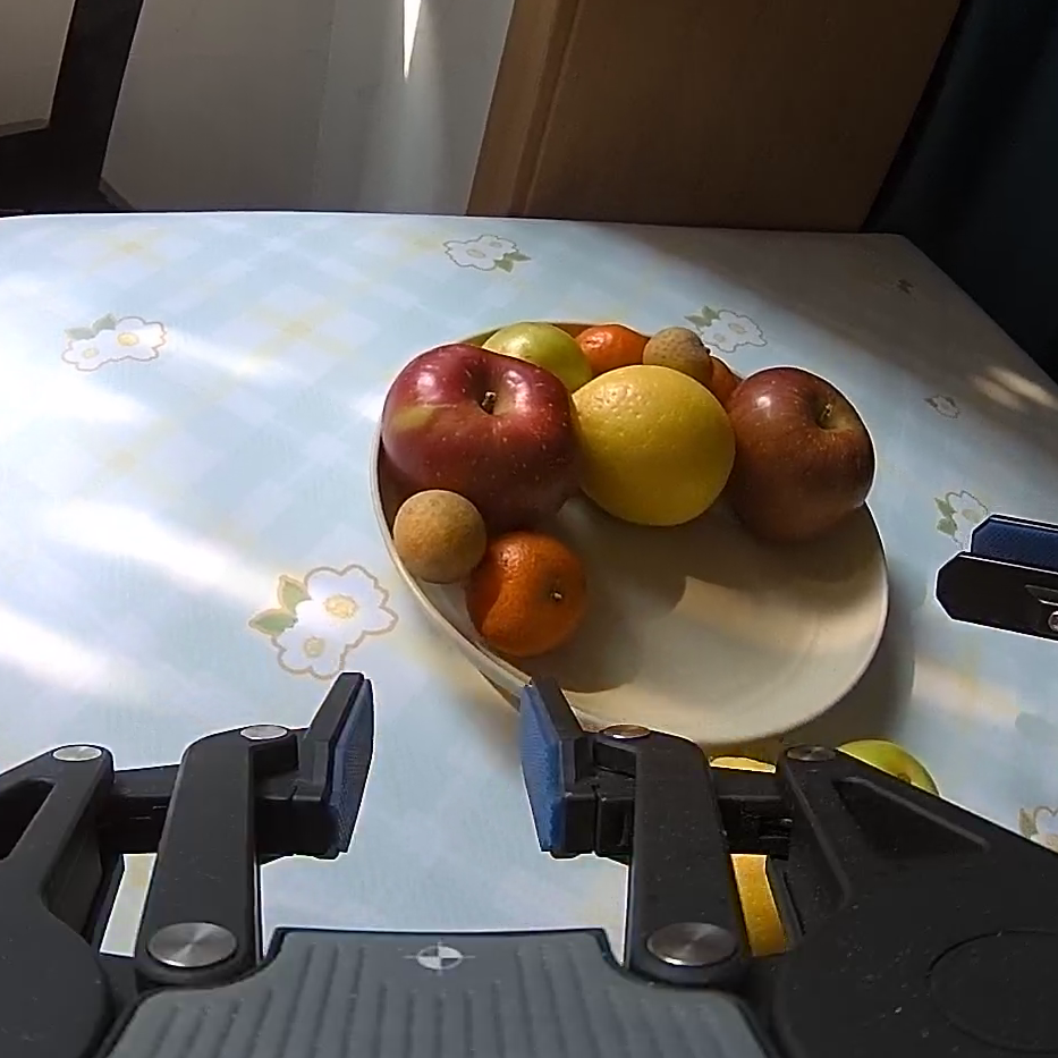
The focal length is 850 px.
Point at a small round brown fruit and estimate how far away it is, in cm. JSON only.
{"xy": [441, 538], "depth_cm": 24.4}
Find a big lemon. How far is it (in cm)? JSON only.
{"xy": [656, 436], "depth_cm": 28.2}
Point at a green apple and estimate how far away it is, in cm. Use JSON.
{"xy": [560, 343], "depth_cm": 31.9}
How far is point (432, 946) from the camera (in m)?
0.062
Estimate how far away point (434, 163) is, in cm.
67.3
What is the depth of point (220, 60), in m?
0.940
